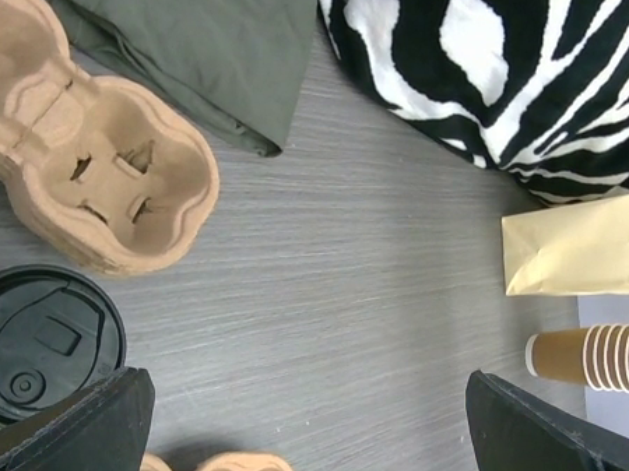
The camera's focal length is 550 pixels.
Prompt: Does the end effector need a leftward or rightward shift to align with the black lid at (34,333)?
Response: left

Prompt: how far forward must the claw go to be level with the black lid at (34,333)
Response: approx. 8.7 cm

